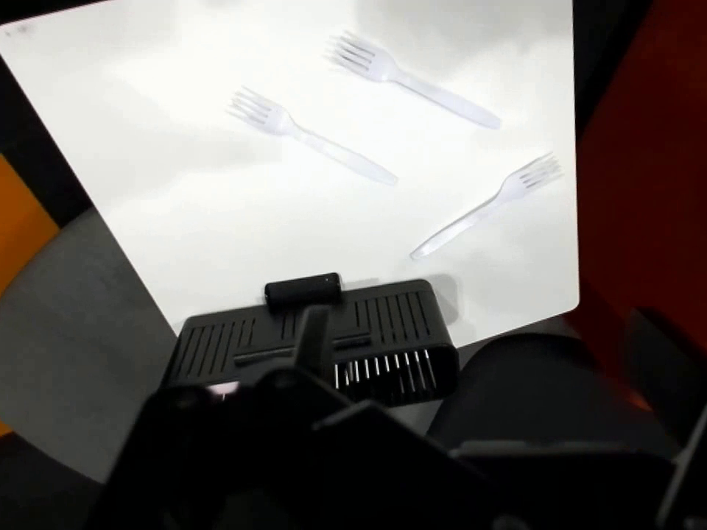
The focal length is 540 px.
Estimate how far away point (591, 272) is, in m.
0.84
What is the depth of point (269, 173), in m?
0.48
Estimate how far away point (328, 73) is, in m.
0.45
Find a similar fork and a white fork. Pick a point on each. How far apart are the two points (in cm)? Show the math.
Similar fork: pixel (361, 57), depth ≈ 44.5 cm
White fork: pixel (254, 109), depth ≈ 45.5 cm
Offset across the image ≈ 9.9 cm
Depth offset = 45.5 − 44.5 = 1.0 cm
Straight-line distance = √(offset across the image² + depth offset²) = √(9.9² + 1.0²) = 10.0 cm
